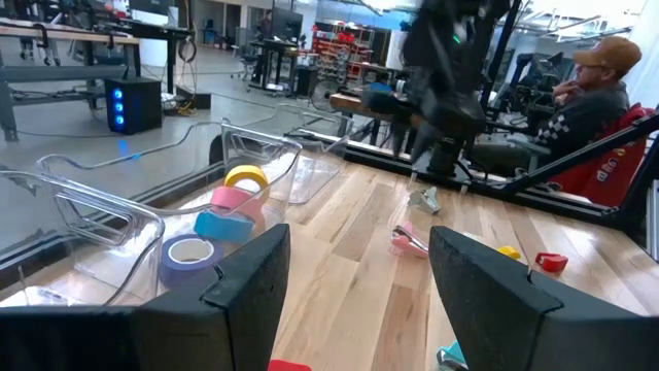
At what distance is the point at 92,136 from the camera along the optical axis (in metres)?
3.10

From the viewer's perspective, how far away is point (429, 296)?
1.233 ft

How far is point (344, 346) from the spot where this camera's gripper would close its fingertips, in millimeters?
220

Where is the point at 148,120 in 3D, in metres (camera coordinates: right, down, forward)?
(-1.928, -0.718, 3.485)

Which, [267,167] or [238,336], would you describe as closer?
[238,336]

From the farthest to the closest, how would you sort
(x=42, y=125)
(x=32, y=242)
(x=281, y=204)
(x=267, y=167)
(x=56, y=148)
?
(x=42, y=125) > (x=56, y=148) > (x=267, y=167) > (x=281, y=204) > (x=32, y=242)

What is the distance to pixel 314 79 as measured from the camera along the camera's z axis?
15.166ft

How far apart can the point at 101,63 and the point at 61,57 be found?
14.19 inches

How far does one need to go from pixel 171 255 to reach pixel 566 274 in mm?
518

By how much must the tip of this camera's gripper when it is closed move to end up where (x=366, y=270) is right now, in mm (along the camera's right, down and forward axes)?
(31, 80, 293)

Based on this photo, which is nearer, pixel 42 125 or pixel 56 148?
pixel 56 148

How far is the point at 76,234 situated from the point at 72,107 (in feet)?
14.80

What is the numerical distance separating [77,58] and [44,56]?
0.873 feet

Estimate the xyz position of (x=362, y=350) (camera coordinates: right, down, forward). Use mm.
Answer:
(27, 143, 292)

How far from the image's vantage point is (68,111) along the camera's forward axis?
3616 mm

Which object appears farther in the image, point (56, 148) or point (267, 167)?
point (56, 148)

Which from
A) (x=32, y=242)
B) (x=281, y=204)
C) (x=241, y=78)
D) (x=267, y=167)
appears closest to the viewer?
(x=32, y=242)

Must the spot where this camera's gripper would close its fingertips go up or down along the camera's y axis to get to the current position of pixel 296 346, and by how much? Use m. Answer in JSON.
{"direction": "down", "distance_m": 0.117}

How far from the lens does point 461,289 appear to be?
0.282 ft

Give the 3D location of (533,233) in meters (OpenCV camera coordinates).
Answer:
(0.358, 0.080, 0.587)

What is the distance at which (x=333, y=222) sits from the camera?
1.636ft

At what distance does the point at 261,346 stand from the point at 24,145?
11.781 feet

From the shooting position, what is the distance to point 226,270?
0.07 m

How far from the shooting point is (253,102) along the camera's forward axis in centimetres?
468.7

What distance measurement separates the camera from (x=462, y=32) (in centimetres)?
39.3

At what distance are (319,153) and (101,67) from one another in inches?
146.69

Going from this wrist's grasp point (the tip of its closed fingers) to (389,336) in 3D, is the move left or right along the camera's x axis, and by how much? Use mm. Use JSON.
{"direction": "right", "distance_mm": 44}
